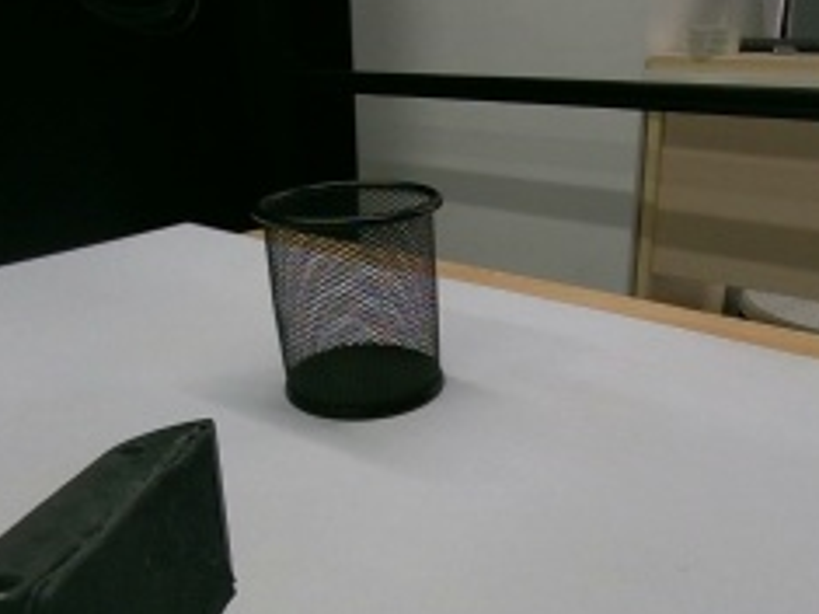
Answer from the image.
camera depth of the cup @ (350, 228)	327 mm
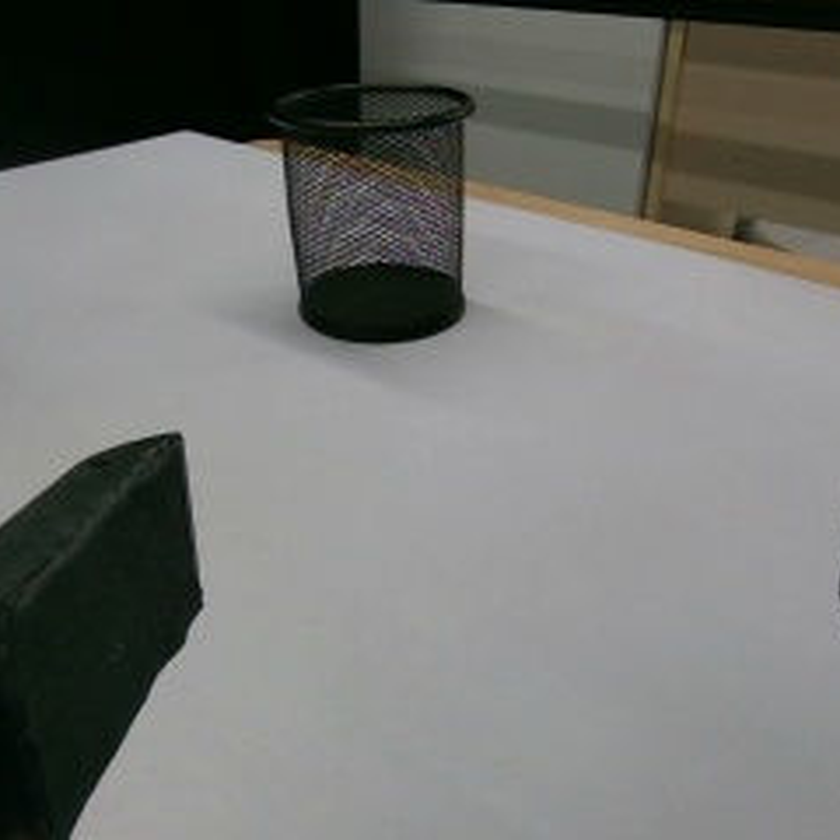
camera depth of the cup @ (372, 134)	300 mm
